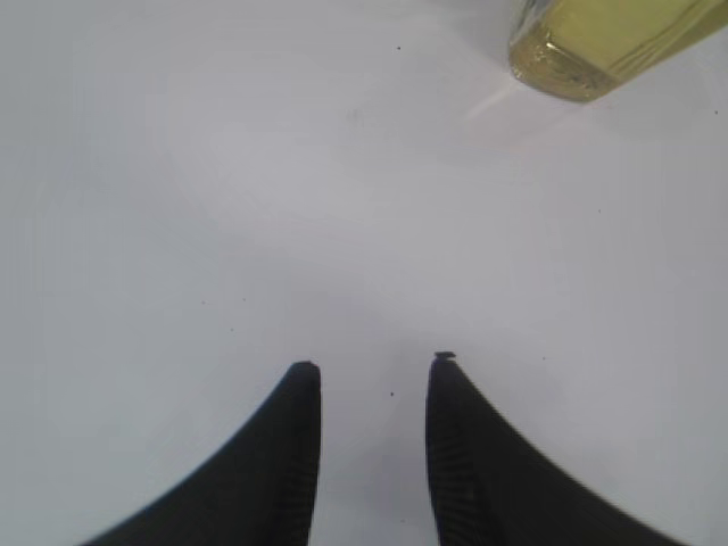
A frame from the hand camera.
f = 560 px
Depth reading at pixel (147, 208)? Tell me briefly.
Looks like 30.2 centimetres.

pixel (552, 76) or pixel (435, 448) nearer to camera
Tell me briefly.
pixel (435, 448)

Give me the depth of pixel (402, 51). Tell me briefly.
Looks like 30.5 centimetres.

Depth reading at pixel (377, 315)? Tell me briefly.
Around 30.5 centimetres.

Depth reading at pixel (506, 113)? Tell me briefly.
Somewhere near 30.7 centimetres.

